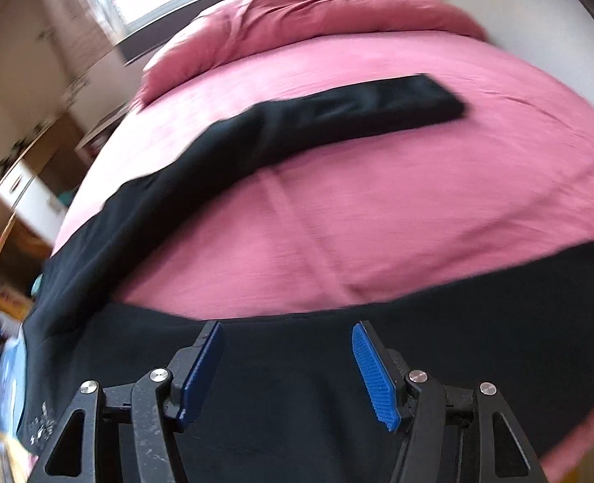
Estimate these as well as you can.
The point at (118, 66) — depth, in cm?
108.5 centimetres
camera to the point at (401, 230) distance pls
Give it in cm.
22.0 centimetres
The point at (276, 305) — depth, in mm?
197 millimetres
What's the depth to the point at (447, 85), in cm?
39.8 centimetres
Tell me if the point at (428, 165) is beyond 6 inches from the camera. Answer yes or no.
yes
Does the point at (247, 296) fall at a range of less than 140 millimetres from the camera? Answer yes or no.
no
